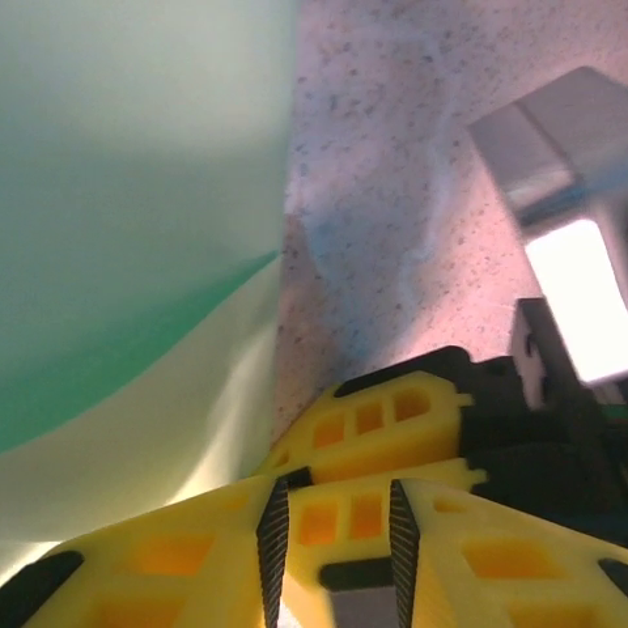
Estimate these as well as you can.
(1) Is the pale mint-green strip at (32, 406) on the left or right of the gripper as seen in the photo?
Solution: left
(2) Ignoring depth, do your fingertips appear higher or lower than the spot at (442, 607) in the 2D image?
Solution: higher
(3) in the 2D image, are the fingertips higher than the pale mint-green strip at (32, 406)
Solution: no
